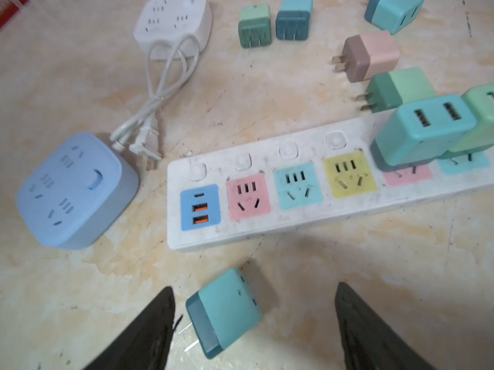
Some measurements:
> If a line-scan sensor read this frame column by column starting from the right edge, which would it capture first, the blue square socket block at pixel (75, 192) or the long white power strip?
the long white power strip
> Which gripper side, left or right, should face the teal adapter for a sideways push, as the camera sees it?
right
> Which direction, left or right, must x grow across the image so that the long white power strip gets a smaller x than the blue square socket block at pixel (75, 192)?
left
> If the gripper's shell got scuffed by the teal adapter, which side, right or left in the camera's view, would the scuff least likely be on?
left
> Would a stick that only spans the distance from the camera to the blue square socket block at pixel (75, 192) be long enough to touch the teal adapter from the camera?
yes
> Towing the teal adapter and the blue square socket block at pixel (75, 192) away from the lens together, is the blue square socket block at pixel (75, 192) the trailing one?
no
